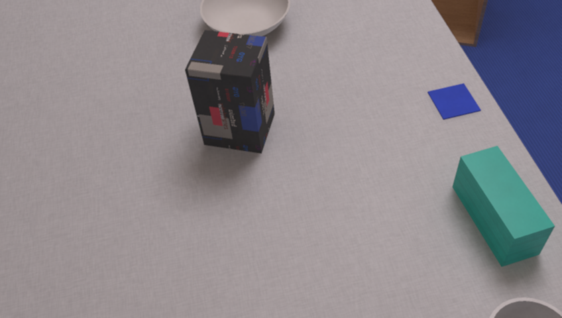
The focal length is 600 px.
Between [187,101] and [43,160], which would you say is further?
[187,101]

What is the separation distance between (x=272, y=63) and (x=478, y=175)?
0.344 m

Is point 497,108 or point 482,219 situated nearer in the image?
point 482,219

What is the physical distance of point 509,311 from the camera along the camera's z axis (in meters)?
0.514

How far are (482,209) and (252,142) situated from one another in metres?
0.276

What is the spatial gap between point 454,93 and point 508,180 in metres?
0.192

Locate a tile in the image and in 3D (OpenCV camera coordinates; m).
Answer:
(454, 101), at (0.224, -0.074, 0.776)

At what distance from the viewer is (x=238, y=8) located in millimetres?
923

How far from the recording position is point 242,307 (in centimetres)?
61.9

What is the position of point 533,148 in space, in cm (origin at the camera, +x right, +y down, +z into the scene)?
(78.5, -3.4, 186.6)

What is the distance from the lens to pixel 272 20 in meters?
0.898

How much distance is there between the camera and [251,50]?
2.201 feet

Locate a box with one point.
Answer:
[232, 90]

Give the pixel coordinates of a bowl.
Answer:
(244, 15)

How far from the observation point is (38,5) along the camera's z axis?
968 millimetres

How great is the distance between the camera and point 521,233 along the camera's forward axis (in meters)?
0.588

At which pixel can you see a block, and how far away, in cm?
(502, 206), 60.9 cm

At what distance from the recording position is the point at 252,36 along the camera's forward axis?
2.250ft

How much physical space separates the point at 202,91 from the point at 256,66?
70mm

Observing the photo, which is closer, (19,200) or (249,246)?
(249,246)

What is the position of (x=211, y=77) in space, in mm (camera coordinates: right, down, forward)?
(-77, -89, 659)
